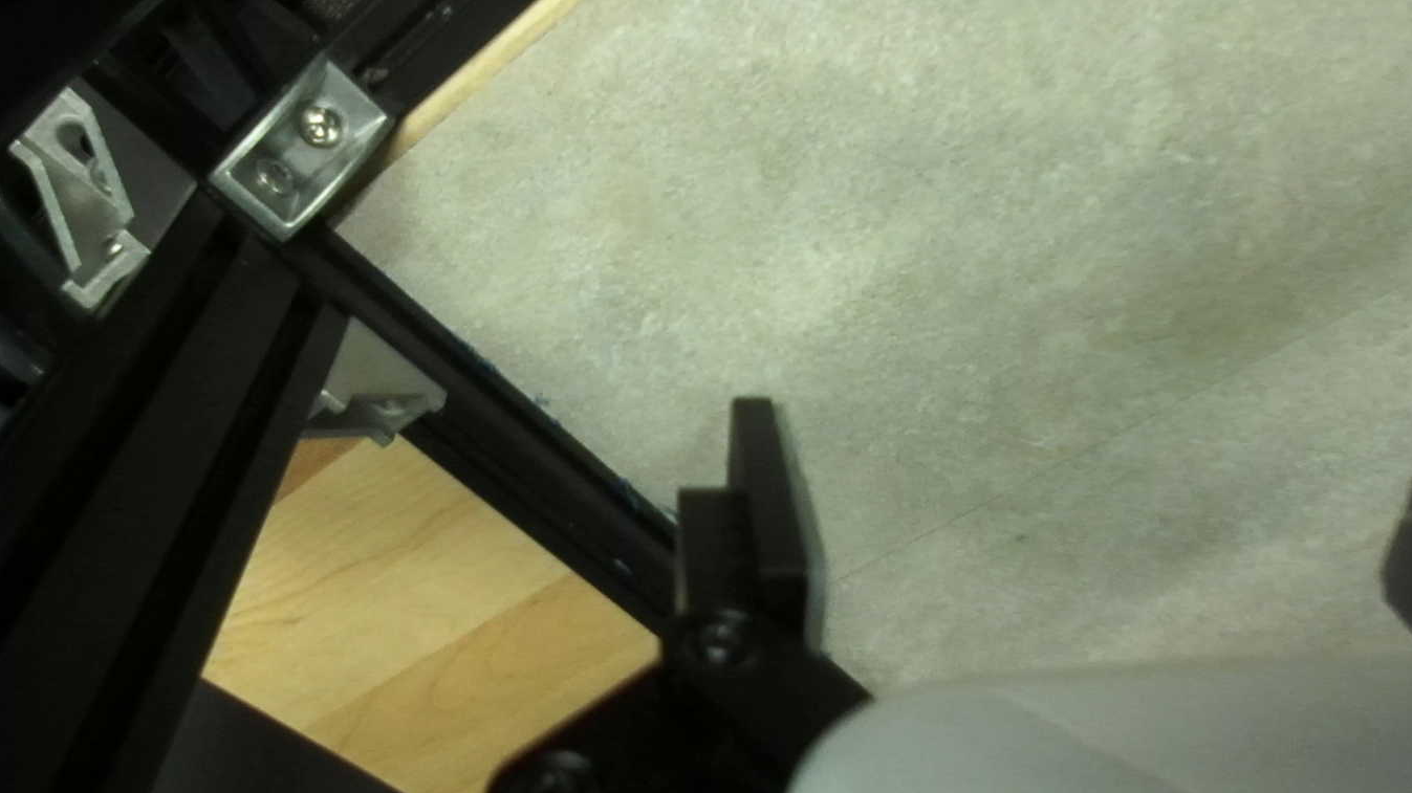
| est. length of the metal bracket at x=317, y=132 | 3.4 cm |
